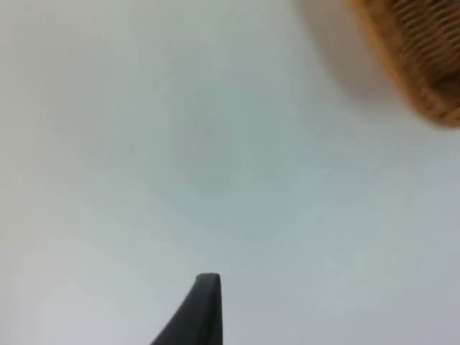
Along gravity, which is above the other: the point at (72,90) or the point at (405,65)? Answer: the point at (405,65)
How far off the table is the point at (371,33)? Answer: 5.8 cm
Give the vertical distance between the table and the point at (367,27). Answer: 5.8 cm
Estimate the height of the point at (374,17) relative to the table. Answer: 6.4 cm
